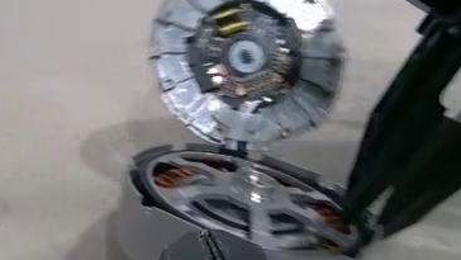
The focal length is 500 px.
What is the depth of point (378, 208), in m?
0.180
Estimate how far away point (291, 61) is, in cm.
19.9
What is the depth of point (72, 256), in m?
0.212
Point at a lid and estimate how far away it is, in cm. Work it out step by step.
Location: (246, 57)
Opposite edges: (160, 82), (335, 27)
Span in the image = √((335 - 160)² + (82 - 27)²) = 183 px
Physical span ≈ 7.3 cm
Distance = focal length × physical span / span in the image = 500 × 7.3 / 183 = 19.9 cm
